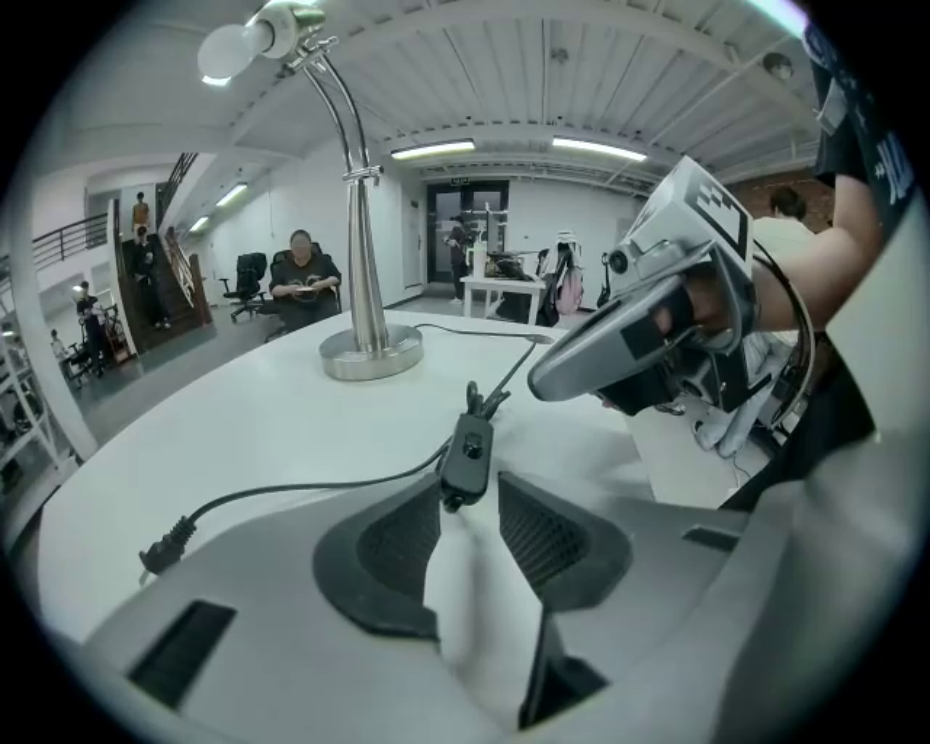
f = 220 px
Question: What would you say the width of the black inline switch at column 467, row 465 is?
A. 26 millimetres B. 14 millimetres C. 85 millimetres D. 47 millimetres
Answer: A

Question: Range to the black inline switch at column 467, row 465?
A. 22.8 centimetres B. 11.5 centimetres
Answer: B

